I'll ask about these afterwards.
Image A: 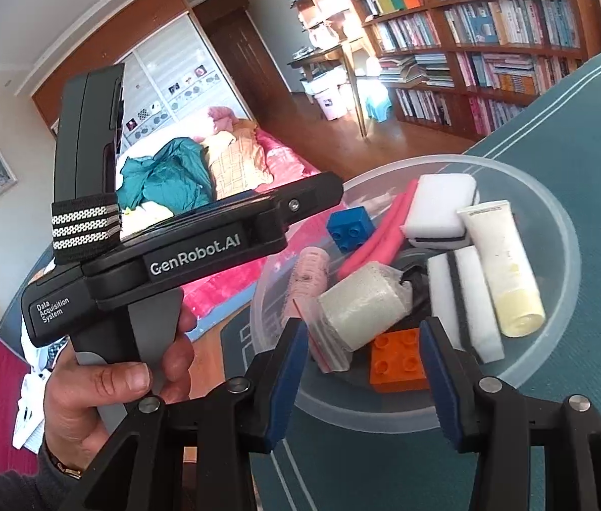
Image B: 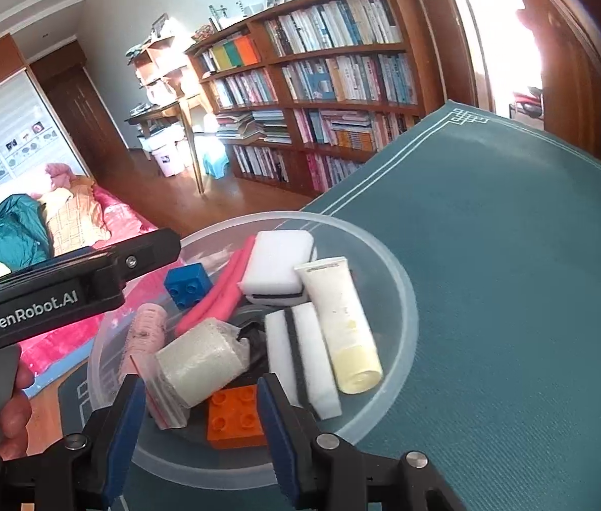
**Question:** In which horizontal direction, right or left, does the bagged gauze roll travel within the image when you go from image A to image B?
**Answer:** Left.

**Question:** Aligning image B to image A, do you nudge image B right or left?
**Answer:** Right.

